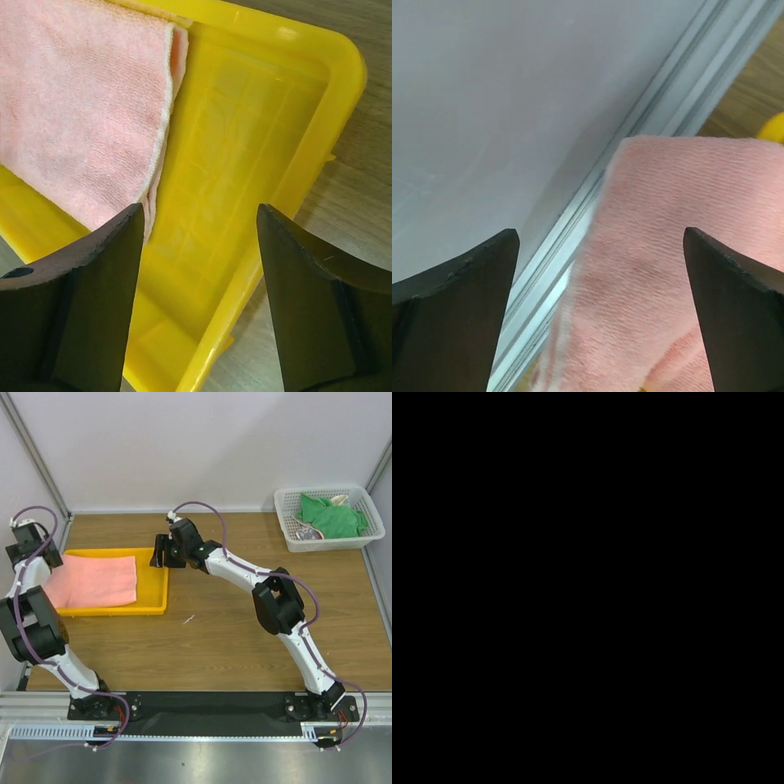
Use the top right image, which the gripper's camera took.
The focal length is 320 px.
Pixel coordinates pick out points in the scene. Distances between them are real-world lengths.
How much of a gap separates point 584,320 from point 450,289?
4.35 inches

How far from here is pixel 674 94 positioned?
27.7cm

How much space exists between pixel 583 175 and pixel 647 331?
6.50 inches

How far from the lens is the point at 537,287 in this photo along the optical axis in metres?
0.31

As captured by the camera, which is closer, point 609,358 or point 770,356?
point 770,356

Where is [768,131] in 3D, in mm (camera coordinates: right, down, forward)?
(105, -38, 181)

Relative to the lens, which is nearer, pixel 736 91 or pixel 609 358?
pixel 609 358

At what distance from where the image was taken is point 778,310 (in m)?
0.07

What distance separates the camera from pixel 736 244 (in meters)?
0.19

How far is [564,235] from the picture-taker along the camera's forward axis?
30.7 cm

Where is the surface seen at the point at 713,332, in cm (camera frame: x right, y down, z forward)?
(4.4, 4.8, 11.1)

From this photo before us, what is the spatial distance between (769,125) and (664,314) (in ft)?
0.41

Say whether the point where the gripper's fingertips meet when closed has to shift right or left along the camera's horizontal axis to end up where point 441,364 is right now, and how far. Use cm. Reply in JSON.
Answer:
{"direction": "left", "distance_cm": 4.1}

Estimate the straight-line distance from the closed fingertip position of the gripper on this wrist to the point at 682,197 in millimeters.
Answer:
62

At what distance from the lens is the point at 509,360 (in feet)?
1.00

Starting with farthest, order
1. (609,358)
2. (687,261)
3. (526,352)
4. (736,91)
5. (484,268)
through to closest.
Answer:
(526,352) > (736,91) > (609,358) > (687,261) > (484,268)

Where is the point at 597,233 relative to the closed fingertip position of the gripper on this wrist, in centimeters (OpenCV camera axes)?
(0.1, 0.4, 3.7)

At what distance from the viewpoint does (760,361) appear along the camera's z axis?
7.7 cm

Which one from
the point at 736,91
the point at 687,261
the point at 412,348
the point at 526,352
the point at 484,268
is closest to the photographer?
the point at 412,348

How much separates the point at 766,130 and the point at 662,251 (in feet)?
0.31

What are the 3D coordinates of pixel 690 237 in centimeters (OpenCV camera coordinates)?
(4.5, 1.8, 13.9)

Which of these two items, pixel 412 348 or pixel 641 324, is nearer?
pixel 412 348

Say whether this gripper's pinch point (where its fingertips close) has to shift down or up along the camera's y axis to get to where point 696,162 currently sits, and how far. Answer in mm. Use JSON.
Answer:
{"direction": "up", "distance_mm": 37}

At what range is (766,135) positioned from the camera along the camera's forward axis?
0.18 m

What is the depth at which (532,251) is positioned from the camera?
0.31m

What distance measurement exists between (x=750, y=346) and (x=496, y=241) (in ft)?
0.30
